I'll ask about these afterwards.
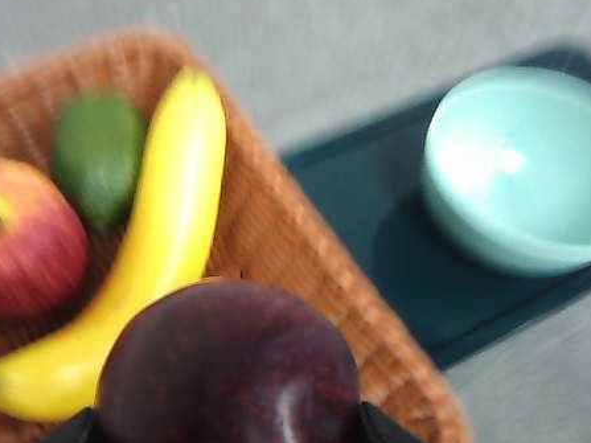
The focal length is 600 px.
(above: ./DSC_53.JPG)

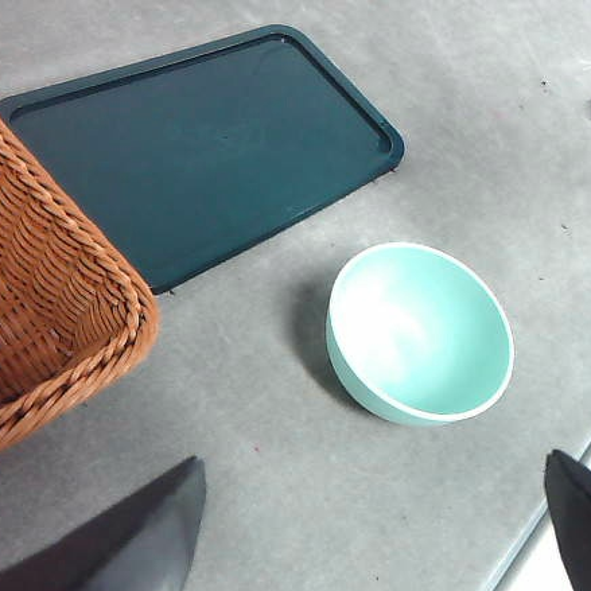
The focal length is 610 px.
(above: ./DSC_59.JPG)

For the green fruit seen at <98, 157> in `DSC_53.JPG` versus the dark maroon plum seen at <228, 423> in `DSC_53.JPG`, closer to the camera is the dark maroon plum.
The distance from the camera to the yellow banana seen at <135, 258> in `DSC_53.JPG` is 28.3 centimetres.
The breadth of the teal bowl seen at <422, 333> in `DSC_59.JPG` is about 12.0 centimetres.
